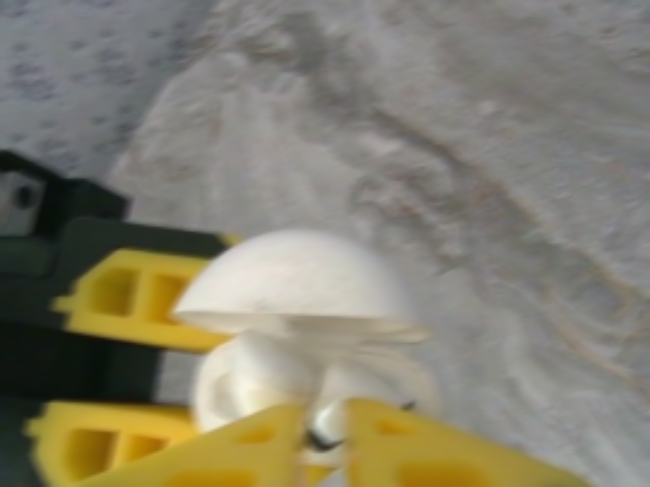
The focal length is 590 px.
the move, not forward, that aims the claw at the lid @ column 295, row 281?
left: 0.2 in, then up: 0.8 in

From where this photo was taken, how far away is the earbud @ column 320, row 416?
3.8 in

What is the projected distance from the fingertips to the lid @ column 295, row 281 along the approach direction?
0.4 in

